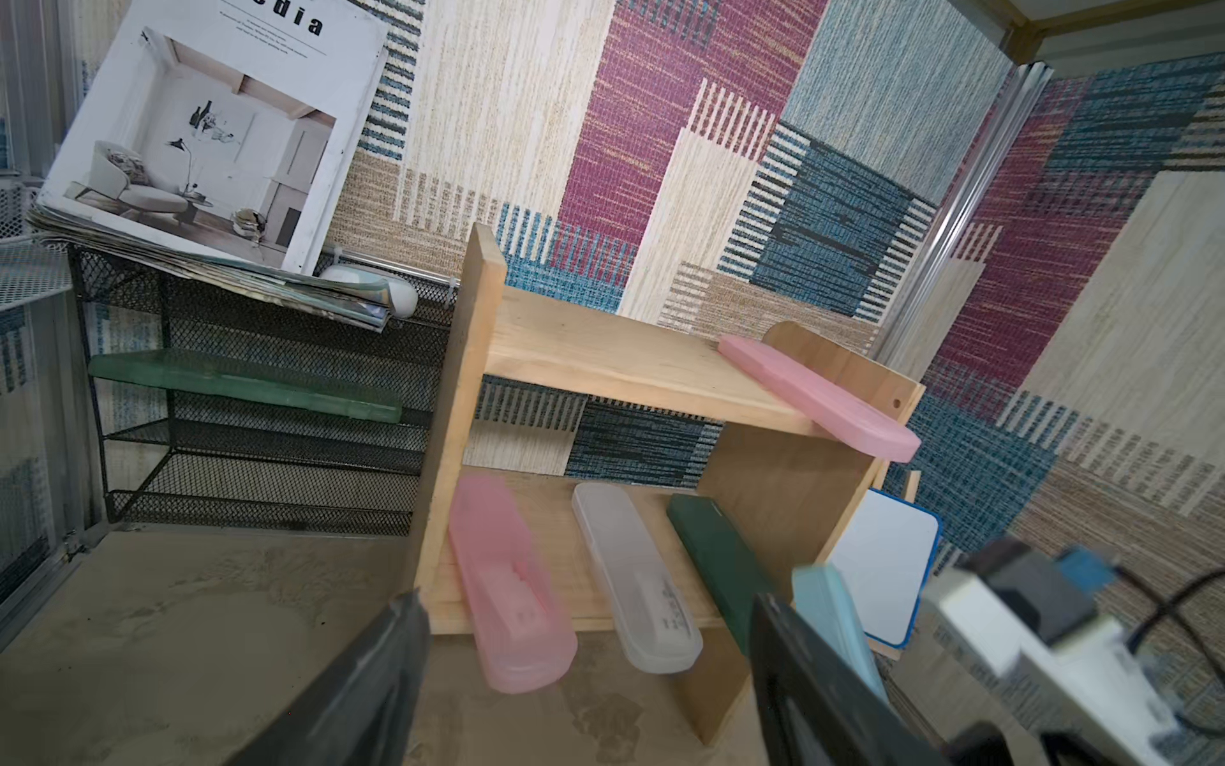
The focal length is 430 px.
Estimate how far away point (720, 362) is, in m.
0.448
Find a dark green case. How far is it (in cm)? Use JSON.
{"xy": [712, 563], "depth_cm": 46.8}
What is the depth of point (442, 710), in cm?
47.8
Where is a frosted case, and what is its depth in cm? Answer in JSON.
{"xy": [635, 577], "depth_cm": 41.8}
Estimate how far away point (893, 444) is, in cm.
32.8
